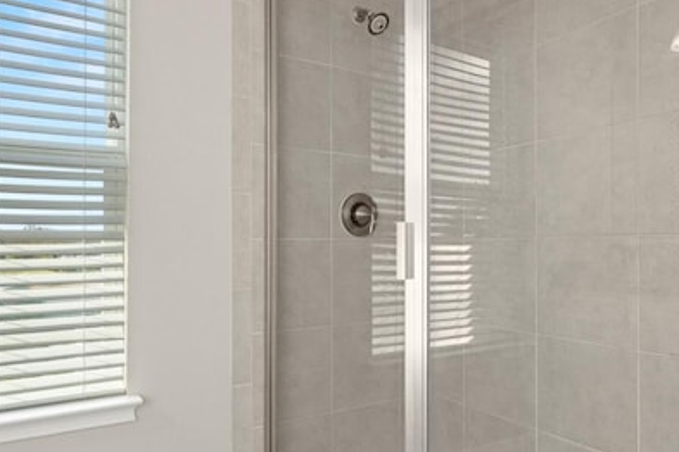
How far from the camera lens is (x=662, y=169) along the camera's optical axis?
980 mm

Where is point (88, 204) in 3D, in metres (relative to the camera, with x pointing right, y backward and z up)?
(-0.74, -1.47, 0.06)

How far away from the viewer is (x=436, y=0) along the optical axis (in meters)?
1.14

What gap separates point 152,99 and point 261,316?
2.59 ft

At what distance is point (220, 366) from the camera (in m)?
1.65

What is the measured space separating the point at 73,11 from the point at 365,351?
4.20ft

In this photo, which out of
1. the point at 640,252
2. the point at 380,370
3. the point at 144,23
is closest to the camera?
the point at 640,252

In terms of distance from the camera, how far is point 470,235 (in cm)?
112

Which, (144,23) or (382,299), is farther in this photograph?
(144,23)

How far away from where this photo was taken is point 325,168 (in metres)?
1.49

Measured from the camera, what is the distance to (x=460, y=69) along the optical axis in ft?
3.69

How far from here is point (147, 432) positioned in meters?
1.52

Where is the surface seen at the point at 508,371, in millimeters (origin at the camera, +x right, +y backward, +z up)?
(391, -1172, -340)

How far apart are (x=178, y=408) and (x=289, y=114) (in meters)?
1.01

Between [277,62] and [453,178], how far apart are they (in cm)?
90

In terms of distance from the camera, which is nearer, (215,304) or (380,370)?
(380,370)

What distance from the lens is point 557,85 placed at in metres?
1.14

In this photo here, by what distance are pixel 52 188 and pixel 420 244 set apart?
106cm

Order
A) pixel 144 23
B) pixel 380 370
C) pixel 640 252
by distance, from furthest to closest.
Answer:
pixel 144 23, pixel 380 370, pixel 640 252

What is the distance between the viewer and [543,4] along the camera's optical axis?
1.16 meters

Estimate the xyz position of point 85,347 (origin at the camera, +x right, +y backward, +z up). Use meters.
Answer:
(-0.75, -1.46, -0.36)

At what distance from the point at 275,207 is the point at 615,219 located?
1036 millimetres
